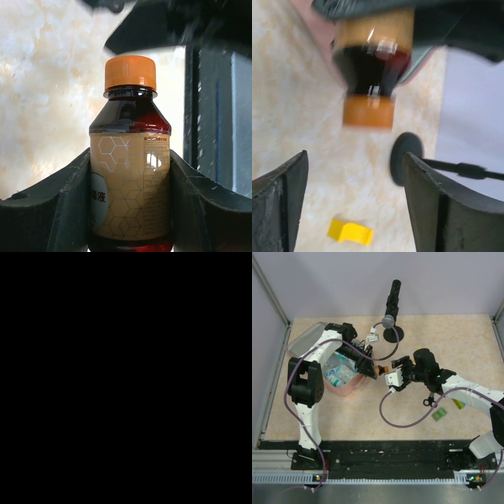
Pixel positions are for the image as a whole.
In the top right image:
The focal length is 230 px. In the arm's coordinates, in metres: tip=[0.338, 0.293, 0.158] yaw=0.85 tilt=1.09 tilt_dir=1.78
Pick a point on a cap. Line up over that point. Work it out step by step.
Cap: pixel (368, 112)
Where the gripper would land: (257, 139)
Error right in the picture: about -0.018 m (measured in the arm's xy plane; from this camera angle, the point appears right of the landing spot)
Error up in the picture: about 0.031 m
Picture right, in the arm's axes = (cos(yaw), sin(yaw)) = (cos(0.85), sin(0.85)) = (0.660, 0.751)
Picture up, in the arm's axes = (-sin(yaw), cos(yaw)) = (-0.751, 0.660)
Move = error right * picture right + error up * picture up = -0.018 * (0.660, 0.751) + 0.031 * (-0.751, 0.660) = (-0.035, 0.007) m
Goal = tip + move = (0.338, 0.293) + (-0.035, 0.007) = (0.303, 0.300) m
Distance to move = sqrt((-0.035)^2 + 0.007^2) = 0.036 m
Already lined up (within 0.02 m)? 0.036 >= 0.02, so no
